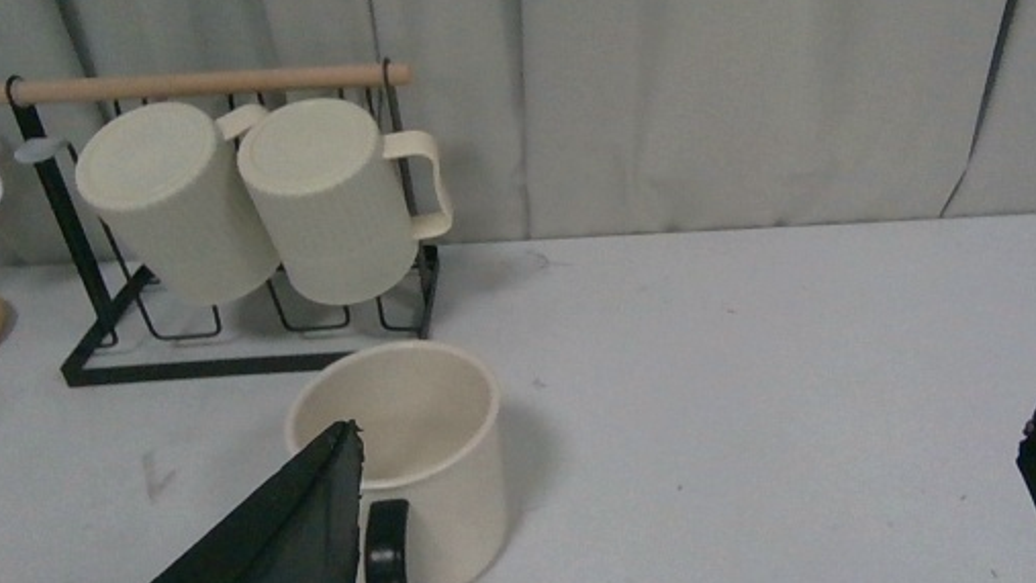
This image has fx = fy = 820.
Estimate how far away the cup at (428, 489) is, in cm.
38.9
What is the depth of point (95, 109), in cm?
51.1
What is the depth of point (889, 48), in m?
0.563
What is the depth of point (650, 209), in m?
0.639
